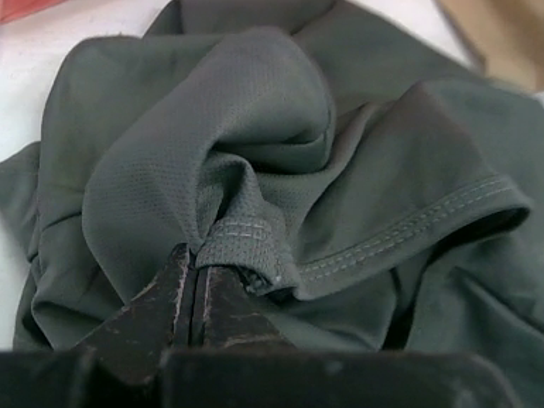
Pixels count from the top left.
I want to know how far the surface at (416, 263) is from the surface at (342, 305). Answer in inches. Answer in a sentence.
Going straight from the surface at (416, 263) to the surface at (342, 305) covers 1.5 inches.
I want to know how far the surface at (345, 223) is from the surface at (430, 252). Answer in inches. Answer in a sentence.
Going straight from the surface at (345, 223) to the surface at (430, 252) covers 2.2 inches.
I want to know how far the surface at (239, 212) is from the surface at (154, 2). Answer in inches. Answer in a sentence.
Going straight from the surface at (239, 212) to the surface at (154, 2) covers 7.4 inches.
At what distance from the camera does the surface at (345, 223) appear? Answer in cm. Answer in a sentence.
In this image, the depth of the surface at (345, 223) is roughly 19.6 centimeters.
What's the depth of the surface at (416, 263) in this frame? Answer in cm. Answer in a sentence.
The surface at (416, 263) is at a depth of 23.2 centimeters.
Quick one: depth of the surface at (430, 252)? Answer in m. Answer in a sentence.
Looking through the camera, the surface at (430, 252) is about 0.233 meters away.
